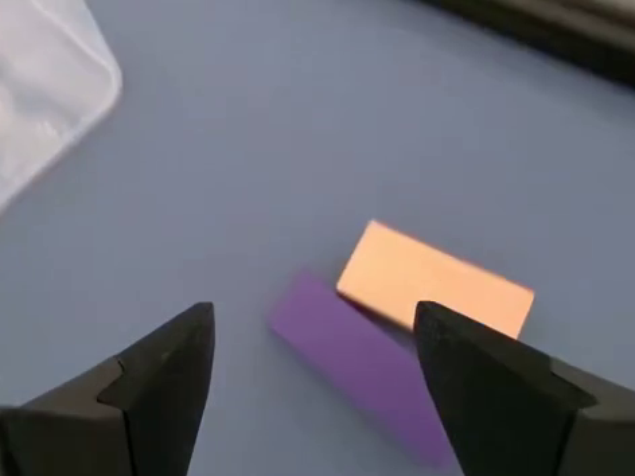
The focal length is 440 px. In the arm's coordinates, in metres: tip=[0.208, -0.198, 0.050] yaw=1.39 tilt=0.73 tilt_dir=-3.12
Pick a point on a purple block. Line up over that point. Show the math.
Purple block: at (366, 363)
Spot straight below the gripper: (325, 345)
Error right in the picture ≈ 0.014 m
Error up in the picture ≈ -0.007 m
Picture right, in the arm's axes = (cos(yaw), sin(yaw)) = (cos(1.39), sin(1.39)) = (0.180, 0.984)
Picture up, in the arm's axes = (-sin(yaw), cos(yaw)) = (-0.984, 0.180)
Move = error right · picture right + error up · picture up = 0.014 · (0.180, 0.984) + (-0.007) · (-0.984, 0.180) = (0.009, 0.013) m
Target = tip + move = (0.208, -0.198) + (0.009, 0.013) = (0.217, -0.185) m
Distance to move = √(0.009² + 0.013²) = 0.016 m
Lined up before the move (within 0.02 m)? 0.016 < 0.02, so yes
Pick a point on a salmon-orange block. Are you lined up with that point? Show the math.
Salmon-orange block: at (401, 273)
Spot straight below the gripper: (325, 345)
Error right in the picture ≈ 0.029 m
Error up in the picture ≈ 0.025 m
Picture right, in the arm's axes = (cos(yaw), sin(yaw)) = (cos(1.39), sin(1.39)) = (0.180, 0.984)
Picture up, in the arm's axes = (-sin(yaw), cos(yaw)) = (-0.984, 0.180)
Move = error right · picture right + error up · picture up = 0.029 · (0.180, 0.984) + 0.025 · (-0.984, 0.180) = (-0.019, 0.033) m
Target = tip + move = (0.208, -0.198) + (-0.019, 0.033) = (0.189, -0.165) m
Distance to move = √((-0.019)² + 0.033²) = 0.038 m
Lined up (within 0.02 m)? 0.038 ≥ 0.02, so no
